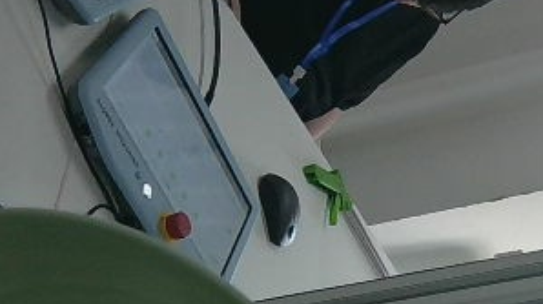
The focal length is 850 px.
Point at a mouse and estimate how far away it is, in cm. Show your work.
Location: (277, 195)
Edges: (273, 174), (288, 245)
Size in the image = √((288 - 273)² + (245 - 174)²) = 73 px
Physical size ≈ 10.6 cm
Distance = focal length × physical size / size in the image = 850 × 10.6 / 73 = 123.4 cm
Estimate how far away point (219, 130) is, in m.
1.05
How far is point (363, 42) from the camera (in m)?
1.60
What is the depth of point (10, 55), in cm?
75.6
